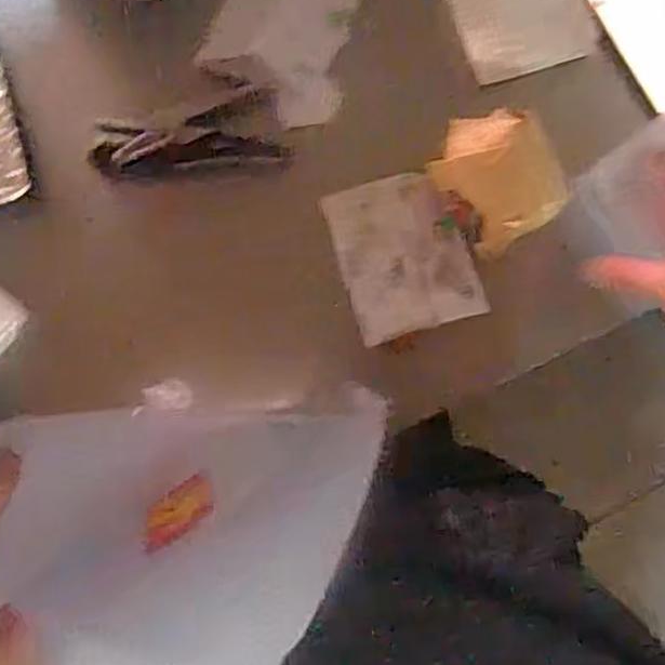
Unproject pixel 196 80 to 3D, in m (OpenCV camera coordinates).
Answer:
(-0.117, -0.216, 0.650)

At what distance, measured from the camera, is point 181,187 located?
66.3cm

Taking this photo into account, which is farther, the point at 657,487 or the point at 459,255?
the point at 459,255

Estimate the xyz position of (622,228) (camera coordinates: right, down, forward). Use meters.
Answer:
(0.232, -0.083, 0.619)

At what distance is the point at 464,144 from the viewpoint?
626mm

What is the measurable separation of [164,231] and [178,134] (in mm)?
85

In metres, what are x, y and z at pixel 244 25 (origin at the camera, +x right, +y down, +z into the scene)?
(-0.076, -0.267, 0.658)

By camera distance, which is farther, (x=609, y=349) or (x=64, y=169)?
(x=64, y=169)

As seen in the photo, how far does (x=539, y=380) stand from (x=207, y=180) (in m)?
0.326

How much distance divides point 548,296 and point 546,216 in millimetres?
65

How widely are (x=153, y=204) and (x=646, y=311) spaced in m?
0.406

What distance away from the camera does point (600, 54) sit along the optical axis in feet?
2.163

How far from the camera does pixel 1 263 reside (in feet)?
2.143

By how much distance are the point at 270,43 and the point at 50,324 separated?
0.312m

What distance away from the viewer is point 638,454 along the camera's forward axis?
1.706 feet

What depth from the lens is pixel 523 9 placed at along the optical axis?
660mm

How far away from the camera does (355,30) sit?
2.218 ft

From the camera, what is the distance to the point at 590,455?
1.774 feet

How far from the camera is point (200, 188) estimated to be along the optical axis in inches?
26.29

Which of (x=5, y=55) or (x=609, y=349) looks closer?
(x=609, y=349)

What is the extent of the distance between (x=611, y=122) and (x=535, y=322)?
0.195 metres
